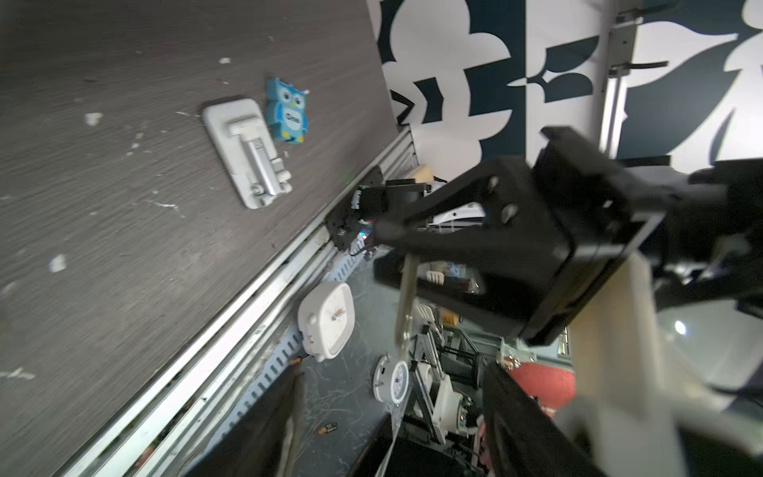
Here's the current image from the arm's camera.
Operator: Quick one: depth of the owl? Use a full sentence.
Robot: The estimated depth of the owl from the camera is 349 millimetres.
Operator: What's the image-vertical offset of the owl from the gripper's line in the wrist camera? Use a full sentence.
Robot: Viewed through the wrist-mounted camera, the owl is displaced vertically from the gripper's boresight by 51 millimetres up.
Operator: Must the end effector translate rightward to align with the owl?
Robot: No
